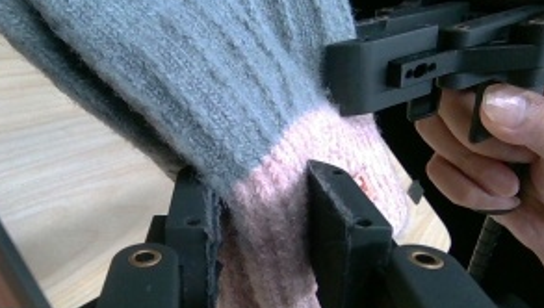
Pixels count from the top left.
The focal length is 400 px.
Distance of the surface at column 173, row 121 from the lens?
8.0 centimetres

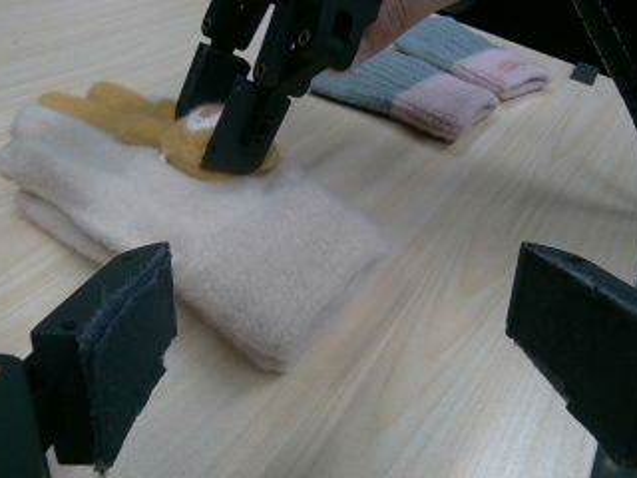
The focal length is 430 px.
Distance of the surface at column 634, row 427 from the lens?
7.0 centimetres

